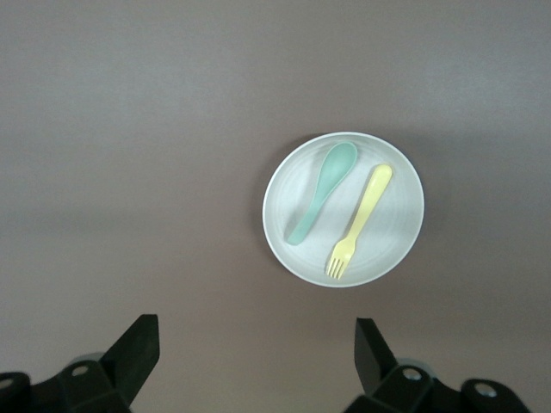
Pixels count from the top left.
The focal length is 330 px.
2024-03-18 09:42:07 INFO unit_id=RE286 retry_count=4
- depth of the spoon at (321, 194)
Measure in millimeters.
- Estimated at 414 mm.
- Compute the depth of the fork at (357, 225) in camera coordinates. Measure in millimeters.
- 429 mm, roughly.
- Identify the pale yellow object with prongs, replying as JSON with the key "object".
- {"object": "fork"}
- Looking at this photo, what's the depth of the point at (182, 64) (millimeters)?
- It's roughly 382 mm from the lens.
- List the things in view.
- Plate, spoon, fork, gripper fingers
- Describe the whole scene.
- A round white plate sits on a plain greyish surface, seen from above, with a pale green spoon and a pale yellow fork lying on it. The black fingers of a gripper show at the bottom left and bottom right of the picture.
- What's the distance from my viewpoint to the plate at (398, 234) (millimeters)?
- The plate at (398, 234) sits about 433 mm away.
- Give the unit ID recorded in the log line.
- RE286
